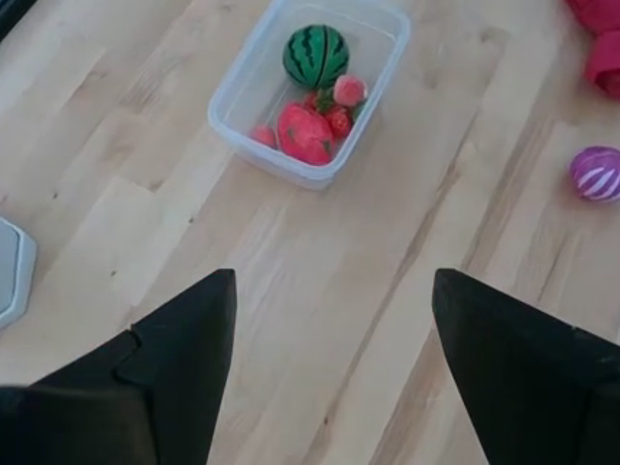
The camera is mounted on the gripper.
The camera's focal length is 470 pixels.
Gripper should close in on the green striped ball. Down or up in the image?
up
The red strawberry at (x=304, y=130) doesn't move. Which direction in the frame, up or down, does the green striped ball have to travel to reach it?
down
